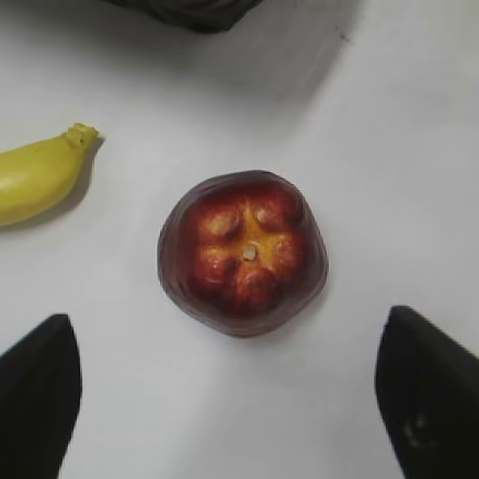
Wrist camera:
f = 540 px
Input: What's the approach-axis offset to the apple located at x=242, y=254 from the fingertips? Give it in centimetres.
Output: 6.2 centimetres
